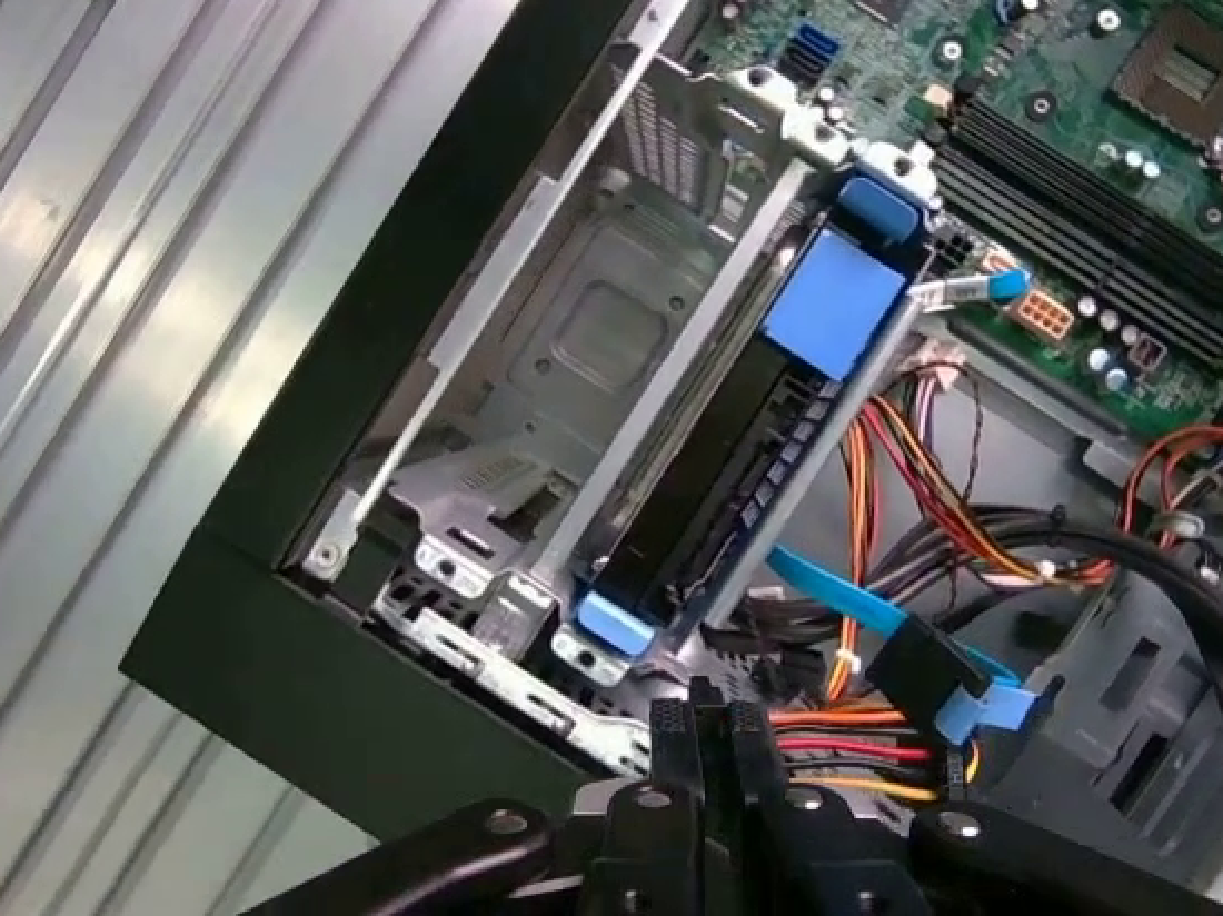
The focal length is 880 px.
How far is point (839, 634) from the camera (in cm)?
27.1
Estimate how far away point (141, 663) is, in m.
0.177
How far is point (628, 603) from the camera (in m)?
0.193
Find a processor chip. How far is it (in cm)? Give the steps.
Pixel: (1188, 76)
Edge pixels: (1158, 123), (1217, 29)
Span in the image = √((1217 − 1158)² + (123 − 29)²) = 111 px
Real span ≈ 4.0 cm
Distance = focal length × real span / span in the image = 880 × 4.0 / 111 = 31.7 cm
